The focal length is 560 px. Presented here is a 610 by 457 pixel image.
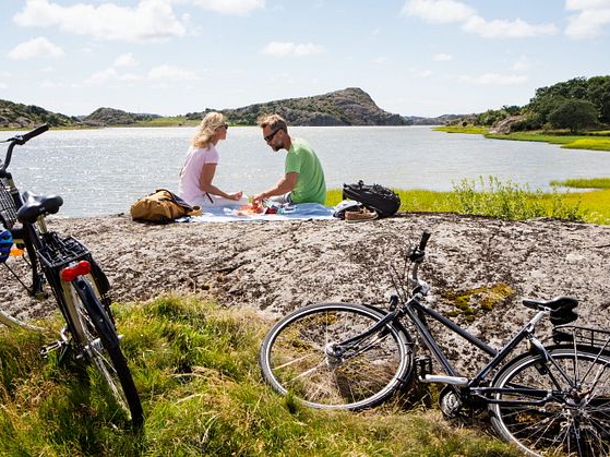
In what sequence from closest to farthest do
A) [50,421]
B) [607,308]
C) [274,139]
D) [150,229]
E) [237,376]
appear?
[50,421] < [237,376] < [607,308] < [150,229] < [274,139]

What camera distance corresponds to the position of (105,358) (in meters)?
3.61

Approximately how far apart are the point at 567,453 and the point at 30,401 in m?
3.63

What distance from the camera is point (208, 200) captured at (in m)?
9.56

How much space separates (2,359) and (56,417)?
989 mm

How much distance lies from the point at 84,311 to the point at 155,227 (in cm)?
404

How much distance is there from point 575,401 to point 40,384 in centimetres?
366

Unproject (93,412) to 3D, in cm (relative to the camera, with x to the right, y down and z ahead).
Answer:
(-133, 115, 351)

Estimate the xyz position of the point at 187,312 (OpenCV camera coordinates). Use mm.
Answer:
(-987, 704, 4692)

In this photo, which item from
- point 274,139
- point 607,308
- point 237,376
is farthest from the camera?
point 274,139

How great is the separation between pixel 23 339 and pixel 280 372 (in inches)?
76.9

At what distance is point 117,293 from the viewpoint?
18.6 feet

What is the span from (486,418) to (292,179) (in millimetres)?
5847

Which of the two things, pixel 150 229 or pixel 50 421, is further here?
pixel 150 229

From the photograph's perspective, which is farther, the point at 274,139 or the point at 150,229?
the point at 274,139

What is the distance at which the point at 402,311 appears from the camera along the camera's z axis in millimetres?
4195

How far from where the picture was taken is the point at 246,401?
11.7 feet

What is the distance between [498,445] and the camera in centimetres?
368

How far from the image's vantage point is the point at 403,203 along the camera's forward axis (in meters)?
17.4

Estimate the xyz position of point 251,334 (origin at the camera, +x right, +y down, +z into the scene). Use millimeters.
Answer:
(-438, 868, 4590)

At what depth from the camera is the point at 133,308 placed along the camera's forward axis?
4787mm

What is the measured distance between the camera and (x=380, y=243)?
6136mm

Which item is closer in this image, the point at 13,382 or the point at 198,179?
the point at 13,382
